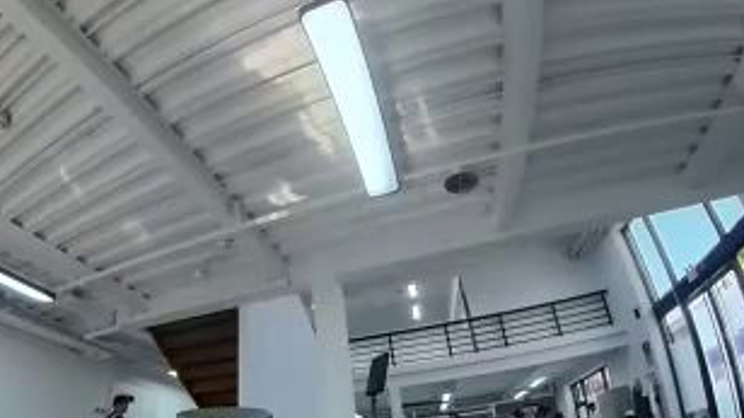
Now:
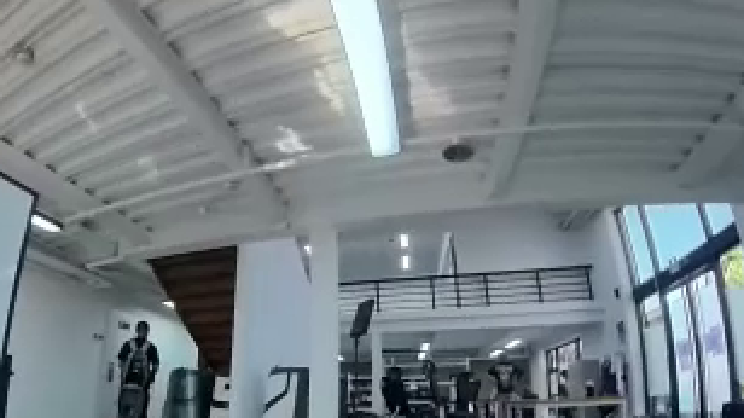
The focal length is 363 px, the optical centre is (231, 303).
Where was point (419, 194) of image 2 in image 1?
[423, 235]
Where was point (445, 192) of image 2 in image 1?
[451, 229]
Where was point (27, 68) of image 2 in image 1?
[6, 132]
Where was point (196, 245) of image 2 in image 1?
[196, 309]
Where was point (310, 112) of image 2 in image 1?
[299, 158]
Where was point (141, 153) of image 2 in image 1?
[129, 216]
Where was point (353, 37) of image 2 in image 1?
[332, 65]
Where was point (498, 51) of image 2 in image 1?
[489, 68]
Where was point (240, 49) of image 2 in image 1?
[218, 96]
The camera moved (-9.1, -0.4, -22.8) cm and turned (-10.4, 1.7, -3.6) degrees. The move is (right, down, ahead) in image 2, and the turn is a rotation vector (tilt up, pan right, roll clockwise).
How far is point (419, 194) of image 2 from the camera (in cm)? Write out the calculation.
Match in image 1: (423, 235)
Lens distortion: too large to triangulate
Depth by eye ~ 293.8 cm
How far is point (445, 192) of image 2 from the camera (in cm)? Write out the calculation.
Match in image 1: (451, 229)
Lens distortion: too large to triangulate
Depth by eye ~ 284.1 cm
